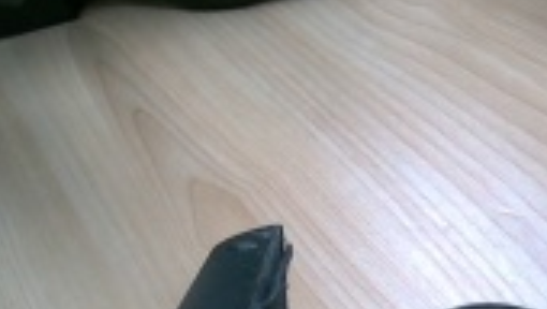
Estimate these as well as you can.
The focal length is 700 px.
1. what depth is the spot at pixel (x=439, y=149) at
about 10.5 inches
2. In this picture, how far from the camera is the spot at pixel (x=497, y=72)?
about 11.1 inches
3. Estimate depth: the spot at pixel (x=30, y=214).
about 12.6 inches
